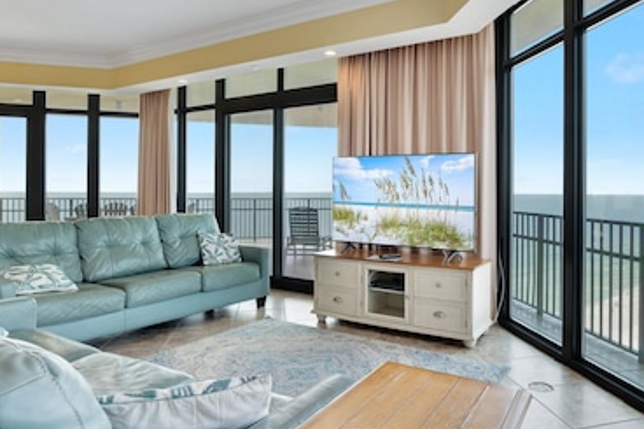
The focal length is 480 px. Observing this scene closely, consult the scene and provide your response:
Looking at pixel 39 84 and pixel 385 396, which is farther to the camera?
pixel 39 84

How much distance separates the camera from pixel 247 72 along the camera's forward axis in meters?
5.37

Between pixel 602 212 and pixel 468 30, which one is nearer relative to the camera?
pixel 602 212

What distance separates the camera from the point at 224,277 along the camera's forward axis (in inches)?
172

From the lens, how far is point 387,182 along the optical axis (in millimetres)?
3925

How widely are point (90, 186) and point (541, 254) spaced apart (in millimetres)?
5858

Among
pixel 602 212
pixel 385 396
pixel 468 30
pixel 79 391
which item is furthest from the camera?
pixel 468 30

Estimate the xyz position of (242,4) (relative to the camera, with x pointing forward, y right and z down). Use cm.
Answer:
(441, -68, -190)

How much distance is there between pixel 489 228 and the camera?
3.72 m

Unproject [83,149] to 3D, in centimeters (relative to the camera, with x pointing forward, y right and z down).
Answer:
(702, -311, -89)

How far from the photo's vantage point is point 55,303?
345 centimetres

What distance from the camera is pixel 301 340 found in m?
3.68

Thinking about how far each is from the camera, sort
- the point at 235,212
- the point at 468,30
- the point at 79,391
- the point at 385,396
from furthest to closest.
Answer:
1. the point at 235,212
2. the point at 468,30
3. the point at 385,396
4. the point at 79,391

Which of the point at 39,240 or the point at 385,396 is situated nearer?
the point at 385,396

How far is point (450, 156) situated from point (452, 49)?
100 centimetres

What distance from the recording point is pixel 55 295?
11.5ft

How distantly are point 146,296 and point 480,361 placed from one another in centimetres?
248

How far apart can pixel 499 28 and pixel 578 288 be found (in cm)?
216

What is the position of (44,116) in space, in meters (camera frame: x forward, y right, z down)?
(6.88, -3.51, -1.30)

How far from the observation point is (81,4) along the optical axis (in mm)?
4616

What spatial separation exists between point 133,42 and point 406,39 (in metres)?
3.44

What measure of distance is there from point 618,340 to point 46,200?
6.92 metres

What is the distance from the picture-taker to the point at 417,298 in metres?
3.60
